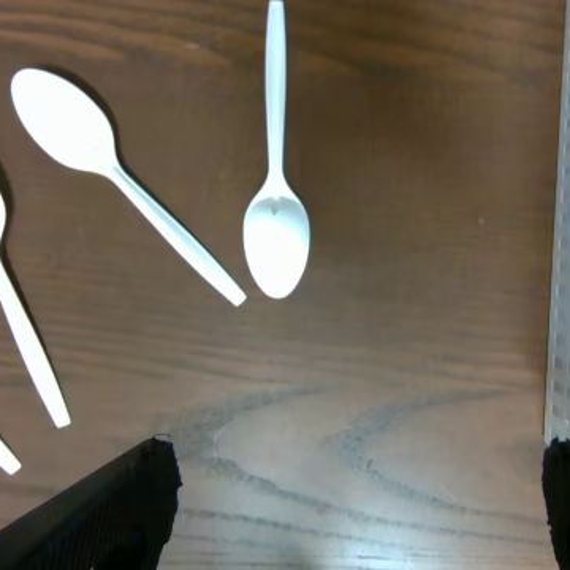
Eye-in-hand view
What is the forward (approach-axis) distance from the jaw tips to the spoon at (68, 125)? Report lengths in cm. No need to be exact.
22
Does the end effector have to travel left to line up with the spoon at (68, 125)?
yes
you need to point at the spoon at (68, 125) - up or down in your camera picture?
up
